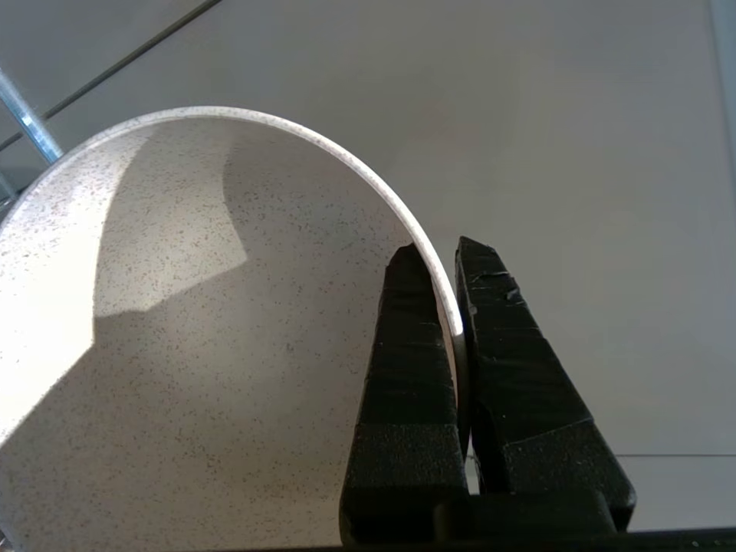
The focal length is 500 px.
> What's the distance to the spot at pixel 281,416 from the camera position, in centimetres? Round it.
about 17 centimetres
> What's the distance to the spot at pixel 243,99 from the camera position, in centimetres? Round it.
about 25 centimetres
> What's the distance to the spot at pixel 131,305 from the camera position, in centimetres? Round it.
about 17 centimetres
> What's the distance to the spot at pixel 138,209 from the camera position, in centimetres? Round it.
about 16 centimetres
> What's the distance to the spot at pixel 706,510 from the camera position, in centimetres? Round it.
about 30 centimetres
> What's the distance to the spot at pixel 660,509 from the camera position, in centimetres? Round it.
about 31 centimetres
